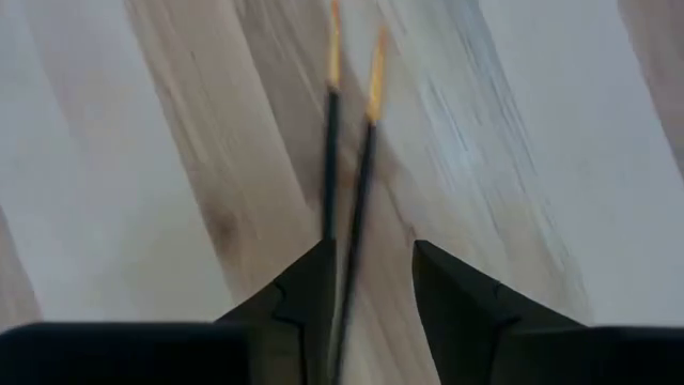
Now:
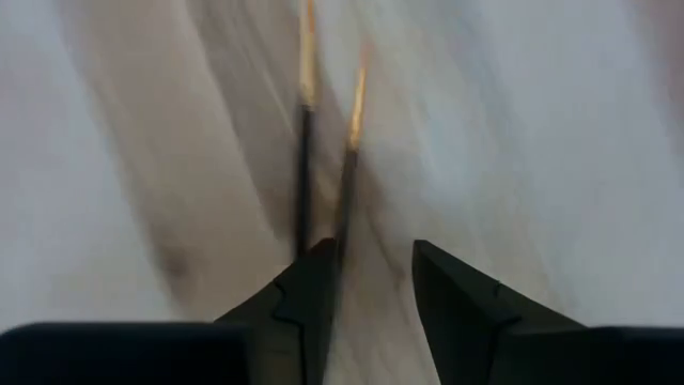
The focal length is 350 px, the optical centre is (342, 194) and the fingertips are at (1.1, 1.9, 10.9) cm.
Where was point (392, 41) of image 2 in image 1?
[405, 29]
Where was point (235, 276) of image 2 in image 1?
[275, 243]
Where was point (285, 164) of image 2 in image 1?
[314, 140]
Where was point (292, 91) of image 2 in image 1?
[320, 76]
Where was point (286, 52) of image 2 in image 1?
[315, 44]
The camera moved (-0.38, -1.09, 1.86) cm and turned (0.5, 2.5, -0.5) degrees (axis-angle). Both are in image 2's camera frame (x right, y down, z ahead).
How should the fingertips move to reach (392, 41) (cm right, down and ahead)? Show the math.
Match in image 1: (405, 29)
Lens distortion: small
Without the rotation = (405, 29) rotated by (-0.5, -2.5, 0.5) degrees = (391, 34)
Shift in y = 34 - 41 = -7 px, too small to triangulate
Depth: about 11.6 cm
Right of the camera = (x - centre x) * depth / focal length = (392 - 342) * 11.6 / 350 = 1.7 cm
Down from the camera = (y - centre y) * depth / focal length = (41 - 194) * 11.6 / 350 = -5.1 cm
From the fingertips = (right, down, depth) - fingertips = (1.7, -5.1, 11.6) - (1.1, 1.9, 10.9) = (0.6, -7.0, 0.7) cm
Between the fingers? no
